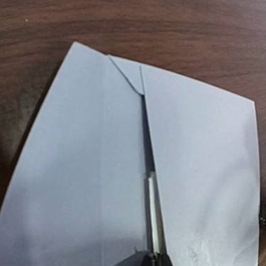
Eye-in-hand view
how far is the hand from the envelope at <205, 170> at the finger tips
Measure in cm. 5.1 cm
